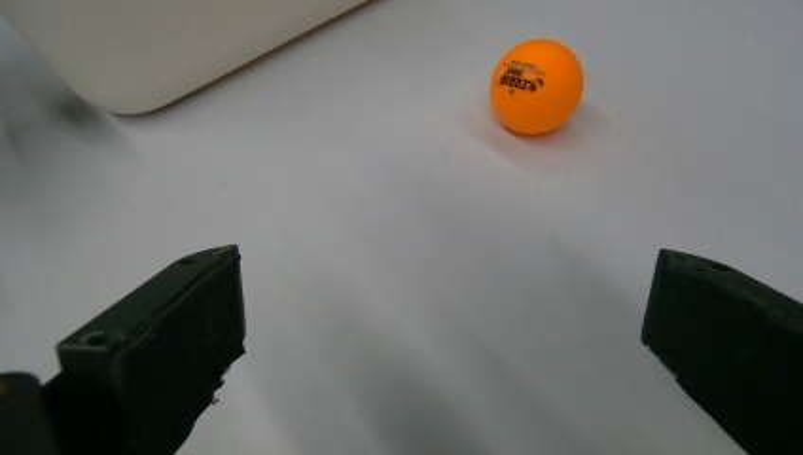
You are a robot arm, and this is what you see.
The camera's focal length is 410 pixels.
The orange ping-pong ball at (536,80) is approximately 3.7 centimeters in width.
The estimated depth of the orange ping-pong ball at (536,80) from the camera is 16.7 centimeters.
